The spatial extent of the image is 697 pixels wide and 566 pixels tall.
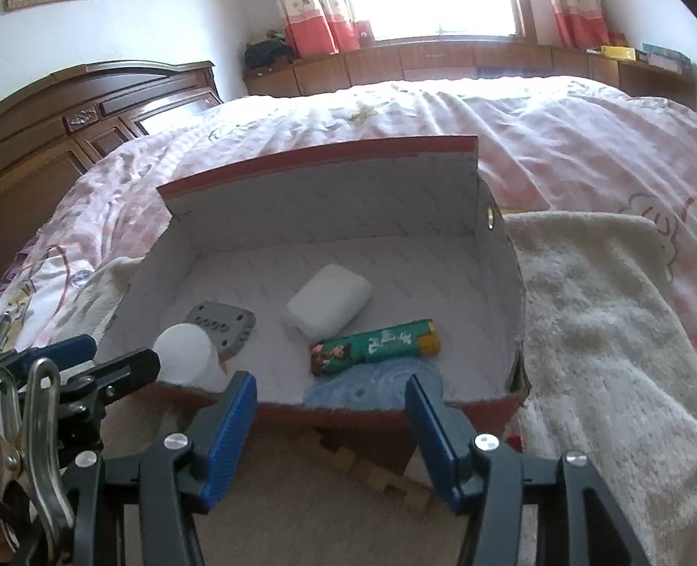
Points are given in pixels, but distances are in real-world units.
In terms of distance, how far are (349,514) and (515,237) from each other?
0.23m

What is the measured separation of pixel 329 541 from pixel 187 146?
88.3 centimetres

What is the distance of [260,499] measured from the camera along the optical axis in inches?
5.76

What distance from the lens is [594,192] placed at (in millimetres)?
246

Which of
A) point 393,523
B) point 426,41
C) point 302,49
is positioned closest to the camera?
point 393,523

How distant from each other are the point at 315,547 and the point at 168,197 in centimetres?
29.5

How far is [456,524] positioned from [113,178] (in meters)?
0.82

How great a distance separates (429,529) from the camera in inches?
4.76

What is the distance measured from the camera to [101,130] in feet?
2.84

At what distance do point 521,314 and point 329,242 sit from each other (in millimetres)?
180

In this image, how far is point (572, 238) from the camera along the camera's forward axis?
0.22m

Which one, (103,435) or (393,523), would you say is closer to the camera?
(393,523)

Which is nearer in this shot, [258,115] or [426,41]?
[258,115]

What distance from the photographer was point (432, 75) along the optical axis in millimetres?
1838

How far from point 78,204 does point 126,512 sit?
641 millimetres

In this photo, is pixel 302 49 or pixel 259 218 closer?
pixel 259 218

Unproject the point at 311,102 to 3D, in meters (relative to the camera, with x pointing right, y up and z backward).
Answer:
(-0.074, 0.391, -0.615)

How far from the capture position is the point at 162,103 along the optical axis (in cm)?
120.7

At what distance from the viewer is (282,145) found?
1.465 feet

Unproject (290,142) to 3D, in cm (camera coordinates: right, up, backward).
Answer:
(-8.6, 21.5, -45.1)

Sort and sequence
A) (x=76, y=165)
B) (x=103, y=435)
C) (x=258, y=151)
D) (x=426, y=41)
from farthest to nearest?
(x=426, y=41), (x=76, y=165), (x=258, y=151), (x=103, y=435)

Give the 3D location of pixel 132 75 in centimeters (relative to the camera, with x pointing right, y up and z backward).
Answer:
(-98.0, 99.3, -101.6)

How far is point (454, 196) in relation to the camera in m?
0.23
